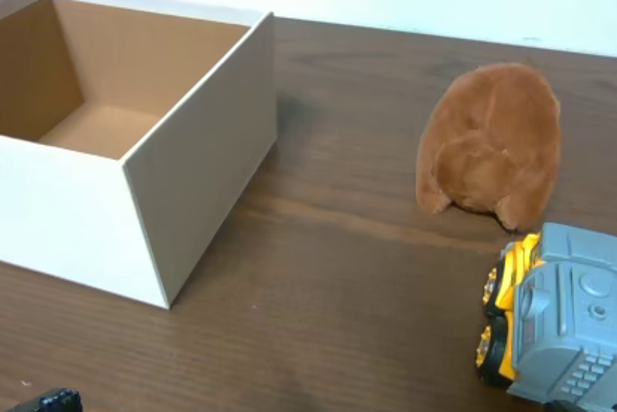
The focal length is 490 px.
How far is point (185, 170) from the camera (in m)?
0.259
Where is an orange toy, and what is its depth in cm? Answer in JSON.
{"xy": [488, 154], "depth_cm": 30.0}
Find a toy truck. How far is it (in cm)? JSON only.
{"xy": [565, 338], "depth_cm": 19.1}
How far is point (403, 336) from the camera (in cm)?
27.0
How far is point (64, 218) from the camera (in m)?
0.250
